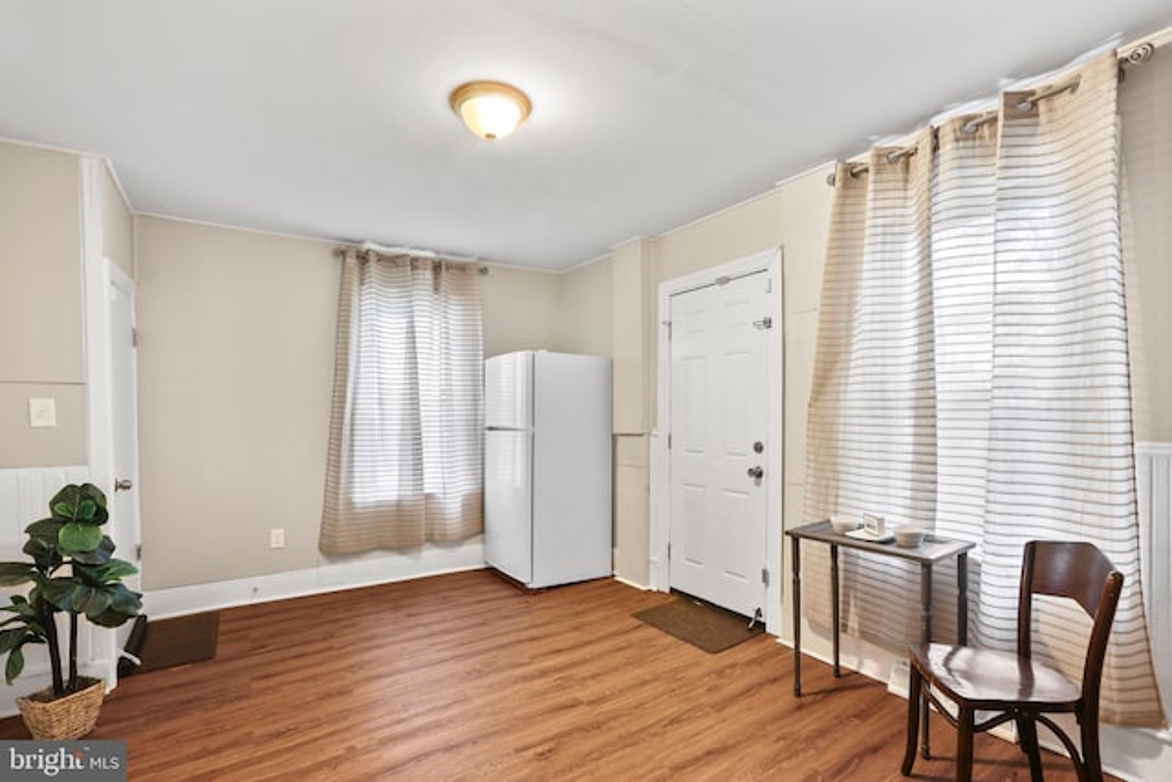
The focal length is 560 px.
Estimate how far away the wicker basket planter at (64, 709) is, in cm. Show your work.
Endpoints: (20, 715), (106, 688)
Actual span ~ 34.0 cm
Apparent span = sqrt((106 - 20)**2 + (715 - 688)**2) = 90 px
Depth = focal length * actual span / apparent span = 560 * 34.0 / 90 = 211.6 cm
